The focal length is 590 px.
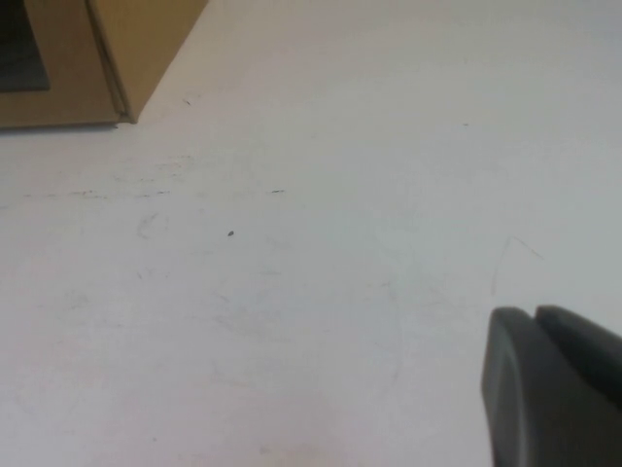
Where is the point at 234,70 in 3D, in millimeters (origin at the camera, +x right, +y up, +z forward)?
(-44, 108, 375)

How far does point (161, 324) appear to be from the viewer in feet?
0.70

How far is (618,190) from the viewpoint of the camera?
0.831 feet

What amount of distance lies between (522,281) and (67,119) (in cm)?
25.0

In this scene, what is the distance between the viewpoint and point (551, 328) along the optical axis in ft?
0.33

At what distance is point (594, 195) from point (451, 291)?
8.7cm

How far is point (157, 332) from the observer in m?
0.21

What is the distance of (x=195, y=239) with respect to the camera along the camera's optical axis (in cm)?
24.9

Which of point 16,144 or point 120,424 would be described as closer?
point 120,424

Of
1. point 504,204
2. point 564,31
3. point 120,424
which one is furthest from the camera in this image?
point 564,31

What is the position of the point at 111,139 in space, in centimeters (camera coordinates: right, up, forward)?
(-10.3, 5.4, 31.7)

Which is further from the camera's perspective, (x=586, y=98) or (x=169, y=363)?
(x=586, y=98)

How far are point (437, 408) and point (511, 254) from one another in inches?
3.10

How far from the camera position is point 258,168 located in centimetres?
28.7

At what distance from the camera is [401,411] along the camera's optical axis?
0.18 m

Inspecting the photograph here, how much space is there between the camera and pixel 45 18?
290 mm

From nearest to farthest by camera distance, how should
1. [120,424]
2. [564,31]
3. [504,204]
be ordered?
[120,424], [504,204], [564,31]

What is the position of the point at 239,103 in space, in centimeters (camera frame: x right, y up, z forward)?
(-3.7, 7.9, 34.0)

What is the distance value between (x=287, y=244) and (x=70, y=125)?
0.17 meters

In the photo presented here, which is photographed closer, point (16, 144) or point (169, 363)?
point (169, 363)

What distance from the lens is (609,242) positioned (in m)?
0.23

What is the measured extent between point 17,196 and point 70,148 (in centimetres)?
4.6

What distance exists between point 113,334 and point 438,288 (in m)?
0.12
